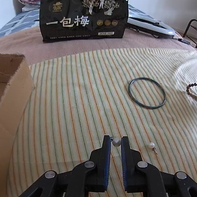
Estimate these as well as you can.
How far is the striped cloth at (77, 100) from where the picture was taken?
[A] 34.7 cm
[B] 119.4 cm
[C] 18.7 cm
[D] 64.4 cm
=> [C]
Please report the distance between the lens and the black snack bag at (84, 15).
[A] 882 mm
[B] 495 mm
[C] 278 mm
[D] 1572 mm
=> [C]
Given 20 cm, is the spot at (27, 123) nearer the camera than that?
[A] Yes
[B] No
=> [A]
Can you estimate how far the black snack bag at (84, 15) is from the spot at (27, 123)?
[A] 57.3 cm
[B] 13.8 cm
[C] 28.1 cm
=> [C]
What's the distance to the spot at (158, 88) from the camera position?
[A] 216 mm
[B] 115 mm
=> [A]
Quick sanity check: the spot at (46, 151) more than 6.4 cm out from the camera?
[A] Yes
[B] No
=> [A]
